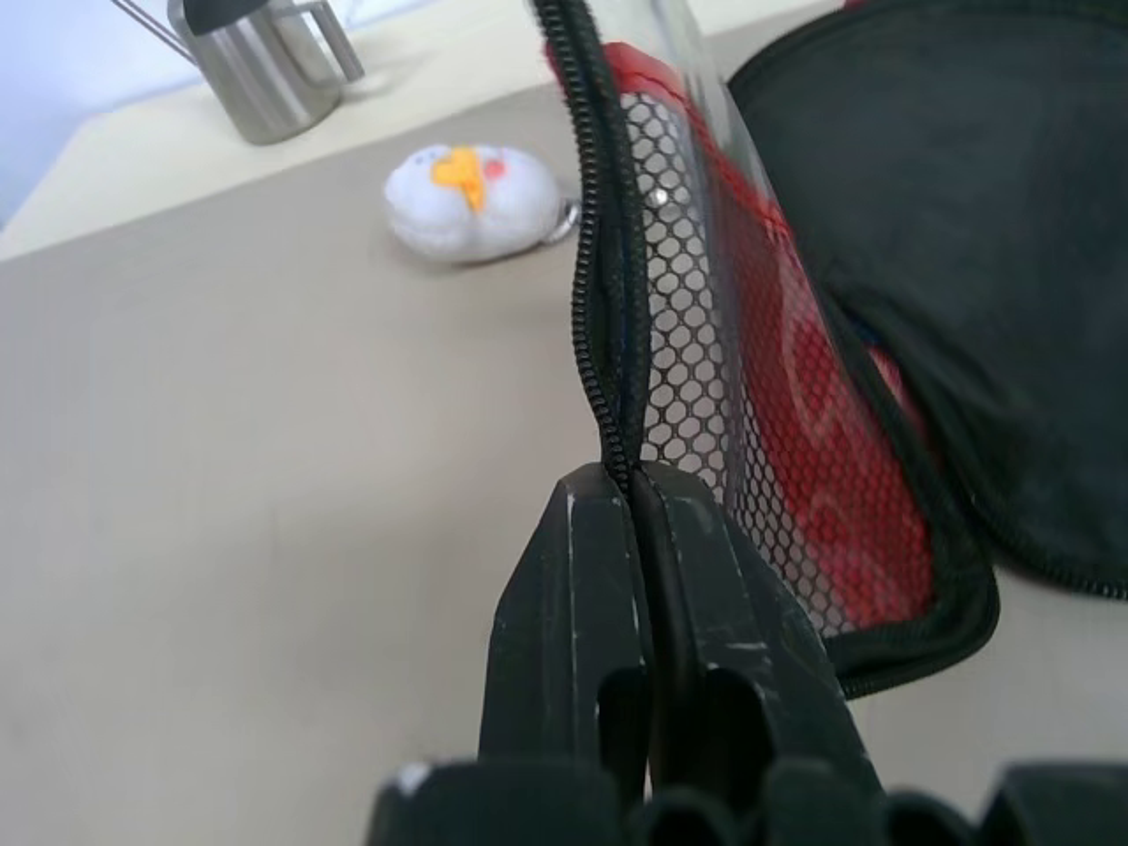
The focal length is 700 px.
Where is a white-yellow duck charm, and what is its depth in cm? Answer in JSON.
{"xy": [464, 203], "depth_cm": 28.0}
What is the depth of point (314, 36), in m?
0.494
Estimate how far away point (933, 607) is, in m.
0.160
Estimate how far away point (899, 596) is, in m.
0.159
